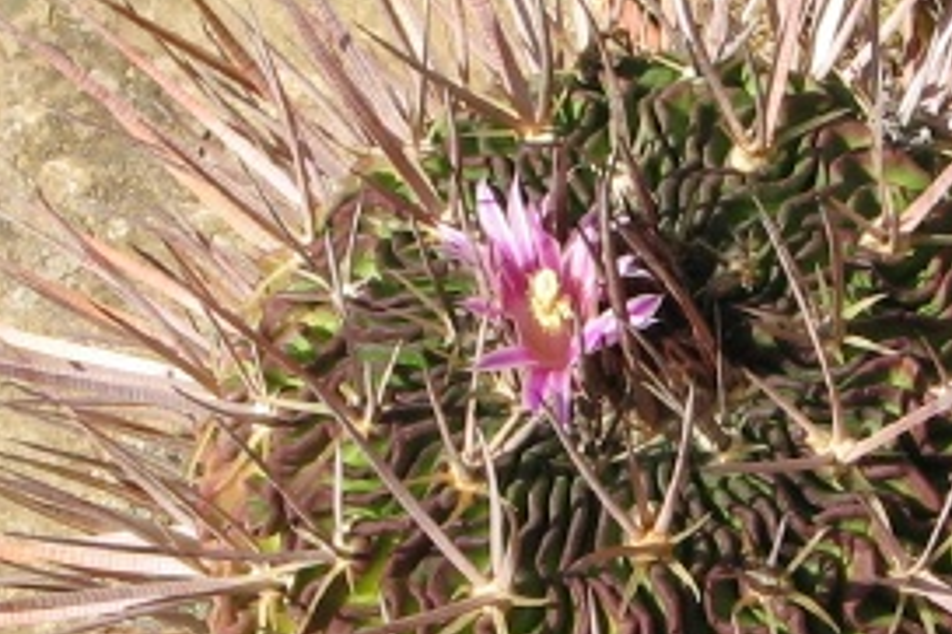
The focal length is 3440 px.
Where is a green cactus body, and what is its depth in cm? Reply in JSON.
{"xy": [701, 558], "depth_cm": 40.1}
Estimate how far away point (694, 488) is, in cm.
40.4
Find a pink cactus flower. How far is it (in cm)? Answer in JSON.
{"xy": [544, 295], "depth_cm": 39.9}
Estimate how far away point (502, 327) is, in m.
0.407
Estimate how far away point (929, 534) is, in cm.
41.2
